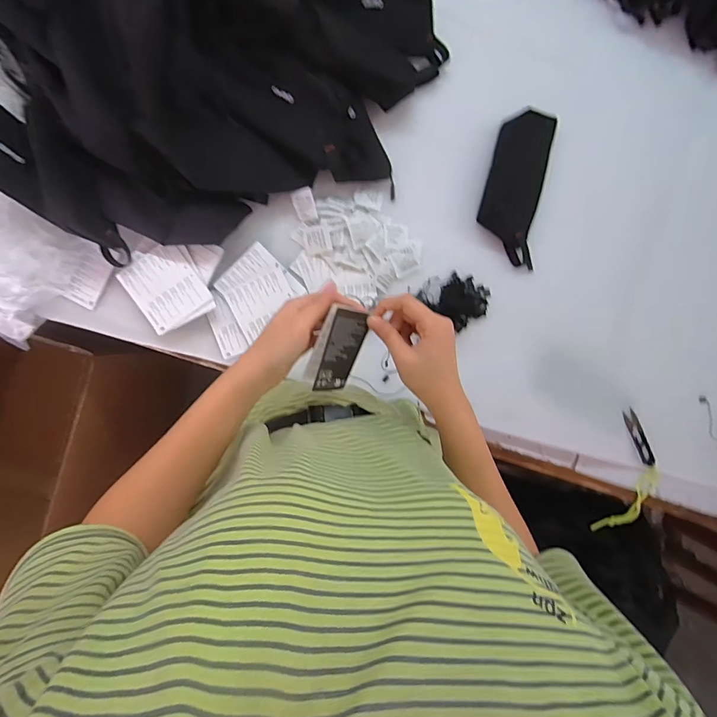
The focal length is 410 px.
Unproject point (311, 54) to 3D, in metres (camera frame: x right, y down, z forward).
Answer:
(-0.058, -0.379, 0.517)

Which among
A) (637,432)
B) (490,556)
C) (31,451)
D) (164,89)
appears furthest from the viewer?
(31,451)

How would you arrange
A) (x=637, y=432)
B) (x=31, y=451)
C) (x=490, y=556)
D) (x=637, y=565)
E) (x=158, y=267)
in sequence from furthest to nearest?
(x=31, y=451) > (x=637, y=565) > (x=637, y=432) > (x=158, y=267) > (x=490, y=556)

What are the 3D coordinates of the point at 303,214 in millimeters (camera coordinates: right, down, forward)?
(-79, -208, 597)

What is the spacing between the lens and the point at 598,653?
0.240 m

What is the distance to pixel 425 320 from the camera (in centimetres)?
39.4

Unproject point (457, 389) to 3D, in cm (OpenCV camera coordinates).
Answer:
(10.0, 3.1, 41.6)

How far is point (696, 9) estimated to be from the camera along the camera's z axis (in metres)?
0.607

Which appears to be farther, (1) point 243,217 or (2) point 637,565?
(2) point 637,565

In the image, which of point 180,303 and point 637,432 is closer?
point 180,303

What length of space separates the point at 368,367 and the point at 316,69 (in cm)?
40.9

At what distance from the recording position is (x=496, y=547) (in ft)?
0.894

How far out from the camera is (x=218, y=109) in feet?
1.667

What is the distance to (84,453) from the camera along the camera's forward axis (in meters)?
0.780

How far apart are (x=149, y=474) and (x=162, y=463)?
14 millimetres

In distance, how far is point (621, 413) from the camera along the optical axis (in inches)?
25.56

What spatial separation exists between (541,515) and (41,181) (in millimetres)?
949

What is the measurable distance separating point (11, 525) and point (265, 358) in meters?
1.538

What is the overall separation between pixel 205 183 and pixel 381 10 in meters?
0.342

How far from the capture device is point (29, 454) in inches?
60.11

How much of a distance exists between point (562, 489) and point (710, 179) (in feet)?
1.923

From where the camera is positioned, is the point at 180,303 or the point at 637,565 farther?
the point at 637,565

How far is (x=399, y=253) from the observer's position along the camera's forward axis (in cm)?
61.0
